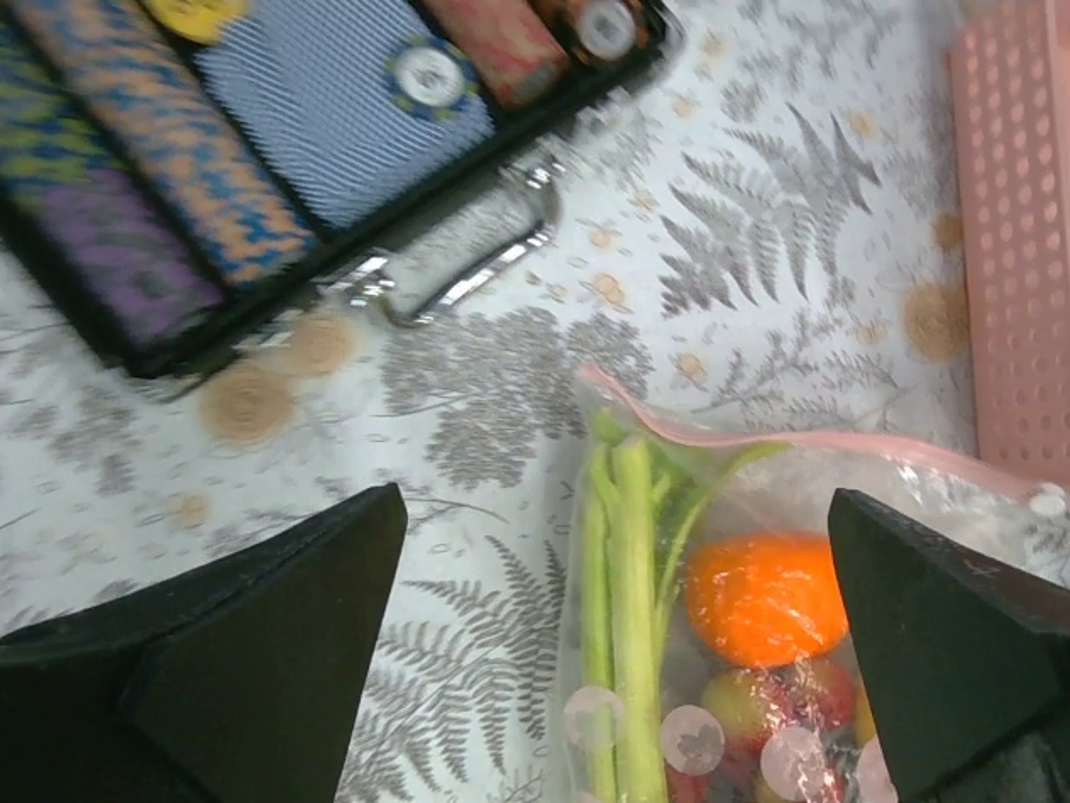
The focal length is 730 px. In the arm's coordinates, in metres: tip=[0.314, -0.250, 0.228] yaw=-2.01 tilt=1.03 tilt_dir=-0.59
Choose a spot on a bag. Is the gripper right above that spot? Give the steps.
Bag: pixel (711, 710)
Where the gripper would land: (508, 509)
Offset right in the picture ≈ 0.082 m
Offset up in the picture ≈ -0.084 m
Picture right, in the arm's axes = (cos(yaw), sin(yaw)) = (cos(-2.01), sin(-2.01)) = (-0.425, -0.905)
Picture up, in the arm's axes = (-sin(yaw), cos(yaw)) = (0.905, -0.425)
Move = offset right × picture right + offset up × picture up = 0.082 × (-0.425, -0.905) + (-0.084) × (0.905, -0.425) = (-0.111, -0.039) m
Goal = tip + move = (0.314, -0.250) + (-0.111, -0.039) = (0.203, -0.289) m
Length of the move = √((-0.111)² + (-0.039)²) = 0.118 m
Lined up (within 0.02 m)? 0.118 ≥ 0.02, so no
